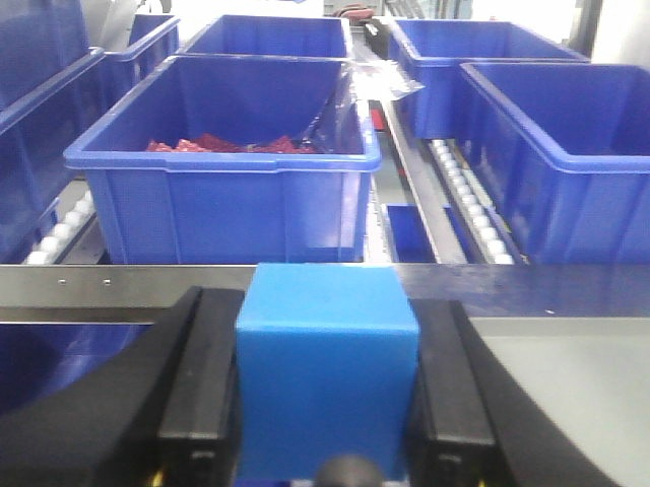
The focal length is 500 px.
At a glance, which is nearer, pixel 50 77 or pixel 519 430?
pixel 519 430

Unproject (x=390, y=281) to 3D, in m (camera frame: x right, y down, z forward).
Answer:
(0.018, 0.014, 0.116)

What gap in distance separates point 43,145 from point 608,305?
30.12 inches

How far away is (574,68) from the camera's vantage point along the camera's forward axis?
3.112 feet

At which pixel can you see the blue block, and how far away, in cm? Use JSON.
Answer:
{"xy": [327, 370], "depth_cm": 9.8}

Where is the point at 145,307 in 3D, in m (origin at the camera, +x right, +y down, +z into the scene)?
(-0.215, 0.110, 0.650)

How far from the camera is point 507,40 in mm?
1310

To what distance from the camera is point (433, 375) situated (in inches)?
3.62

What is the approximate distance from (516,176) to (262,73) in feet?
1.661

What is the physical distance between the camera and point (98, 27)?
3.723ft

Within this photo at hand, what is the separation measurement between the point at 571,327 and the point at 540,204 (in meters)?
0.196

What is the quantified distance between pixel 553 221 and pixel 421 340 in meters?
0.576

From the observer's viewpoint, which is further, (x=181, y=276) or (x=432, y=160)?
(x=432, y=160)

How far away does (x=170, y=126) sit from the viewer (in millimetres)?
889

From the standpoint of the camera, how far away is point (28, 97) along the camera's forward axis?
70.6 cm

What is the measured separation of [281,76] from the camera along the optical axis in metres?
0.959

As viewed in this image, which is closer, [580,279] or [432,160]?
[580,279]

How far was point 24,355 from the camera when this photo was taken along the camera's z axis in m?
1.032
